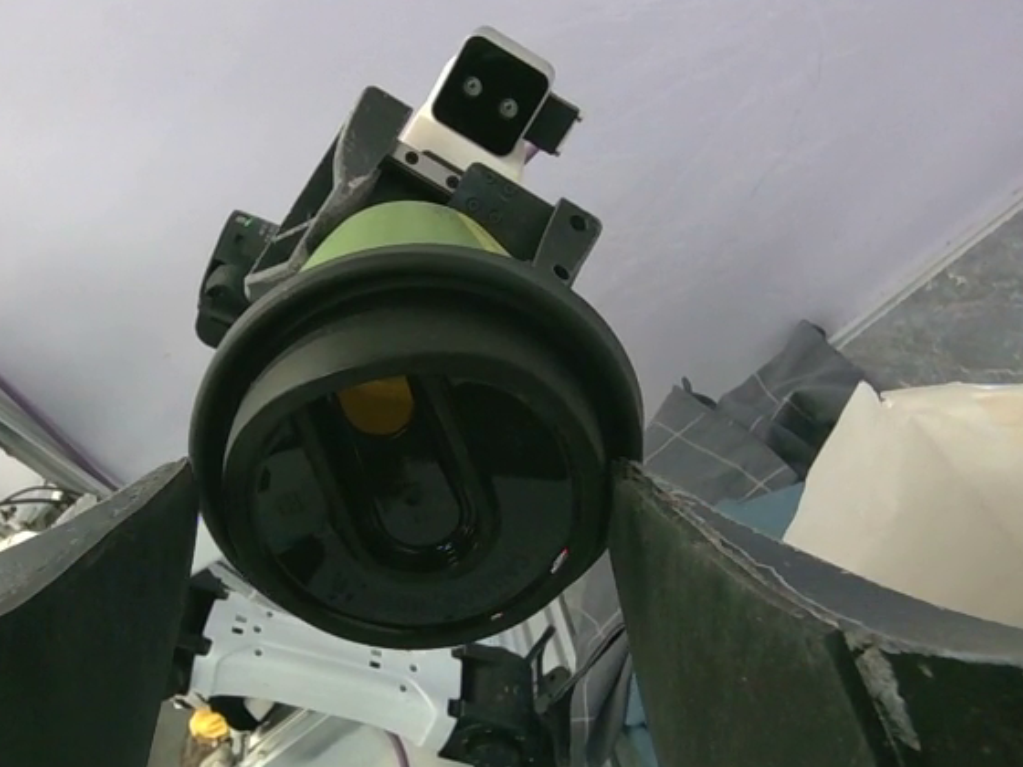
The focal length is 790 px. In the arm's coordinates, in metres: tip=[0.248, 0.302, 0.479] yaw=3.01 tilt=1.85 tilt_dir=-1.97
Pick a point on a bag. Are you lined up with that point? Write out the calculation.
Bag: at (994, 495)
Spot straight below the gripper: (398, 476)
Error right in the picture ≈ 0.107 m
Error up in the picture ≈ 0.159 m (measured parallel to the ground, though from here the point appears below the landing spot)
Picture right, in the arm's axes = (cos(yaw), sin(yaw)) = (cos(3.01), sin(3.01)) = (-0.991, 0.131)
Picture up, in the arm's axes = (-sin(yaw), cos(yaw)) = (-0.131, -0.991)
Move = error right · picture right + error up · picture up = 0.107 · (-0.991, 0.131) + 0.159 · (-0.131, -0.991) = (-0.127, -0.144) m
Target = tip + move = (0.248, 0.302) + (-0.127, -0.144) = (0.121, 0.158) m
Length of the move = √((-0.127)² + (-0.144)²) = 0.192 m
Lined up (within 0.02 m)? 0.192 ≥ 0.02, so no
